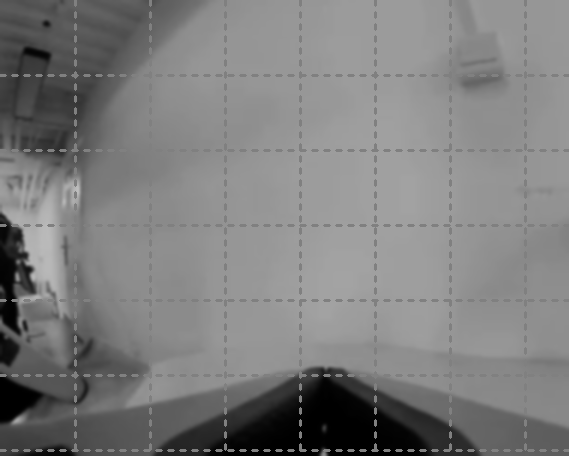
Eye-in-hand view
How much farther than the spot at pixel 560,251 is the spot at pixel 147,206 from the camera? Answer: approximately 38.8in
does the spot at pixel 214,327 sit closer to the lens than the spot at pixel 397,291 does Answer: no
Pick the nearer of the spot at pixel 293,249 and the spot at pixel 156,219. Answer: the spot at pixel 293,249
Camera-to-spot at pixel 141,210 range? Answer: approximately 54.0in
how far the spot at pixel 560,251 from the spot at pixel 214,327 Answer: approximately 39.5in
